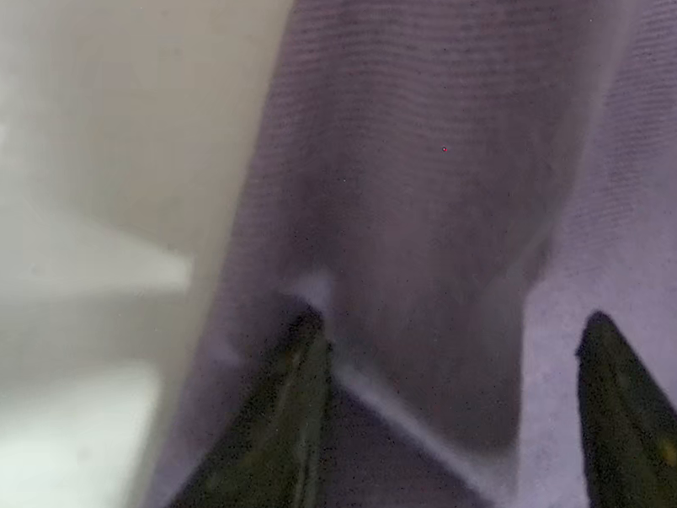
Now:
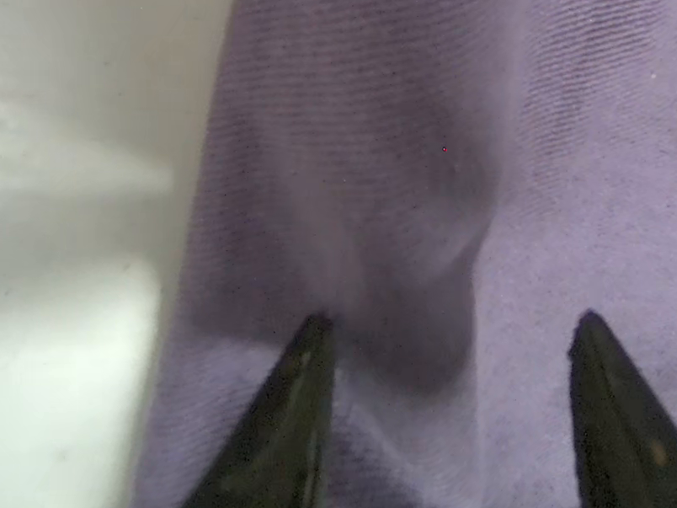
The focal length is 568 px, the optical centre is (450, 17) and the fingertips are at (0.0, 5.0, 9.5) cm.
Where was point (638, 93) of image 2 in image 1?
out of view
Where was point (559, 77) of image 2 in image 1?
[650, 70]
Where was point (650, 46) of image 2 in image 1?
out of view
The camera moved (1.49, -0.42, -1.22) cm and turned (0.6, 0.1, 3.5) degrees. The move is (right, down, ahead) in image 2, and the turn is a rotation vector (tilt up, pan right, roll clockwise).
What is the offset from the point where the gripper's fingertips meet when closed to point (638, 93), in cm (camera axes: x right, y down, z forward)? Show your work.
Match in image 1: out of view, so can't triangulate
Estimated depth ≈ 12.1 cm
Right of the camera = (x - centre x) × depth / focal length = (638 - 450) × 12.1 / 568 = 4.0 cm
Down from the camera = (y - centre y) × depth / focal length = (93 - 17) × 12.1 / 568 = 1.6 cm
From the fingertips = (right, down, depth) - fingertips = (4.0, 1.6, 12.1) - (0.0, 5.0, 9.5) = (4.0, -3.4, 2.6) cm
Between the fingers? no
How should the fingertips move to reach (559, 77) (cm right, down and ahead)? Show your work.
Match in image 1: (650, 70)
Lens distortion: small
Without the rotation = (650, 70) rotated by (-0.6, -0.1, -3.5) degrees = (652, 64)
Shift in x = 652 - 559 = 93 px
Pixels from centre = 652 - 450 = 202 px
Depth = (focal length × move right - pixels from centre × move ahead) / shift = (568 × 1.49 - 202 × (-1.22)) / 93 = (846.32 - (-246.44)) / 93 = 1092.76 / 93 = 11.8 cm
Right of the camera = (x - centre x) × depth / focal length = (559 - 450) × 11.8 / 568 = 2.3 cm
Down from the camera = (y - centre y) × depth / focal length = (77 - 17) × 11.8 / 568 = 1.2 cm
From the fingertips = (right, down, depth) - fingertips = (2.3, 1.2, 11.8) - (0.0, 5.0, 9.5) = (2.3, -3.8, 2.3) cm
Between the fingers? no
